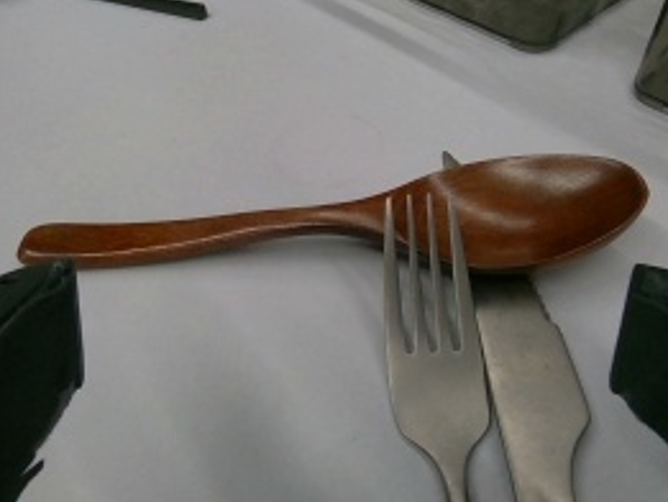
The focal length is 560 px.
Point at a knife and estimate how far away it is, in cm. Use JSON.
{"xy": [536, 390], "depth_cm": 13.3}
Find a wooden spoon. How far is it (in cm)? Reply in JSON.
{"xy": [543, 203], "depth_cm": 14.5}
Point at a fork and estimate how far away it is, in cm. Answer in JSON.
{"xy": [433, 357], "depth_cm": 14.1}
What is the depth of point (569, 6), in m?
0.207
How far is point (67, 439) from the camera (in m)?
0.142
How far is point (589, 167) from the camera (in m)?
0.145
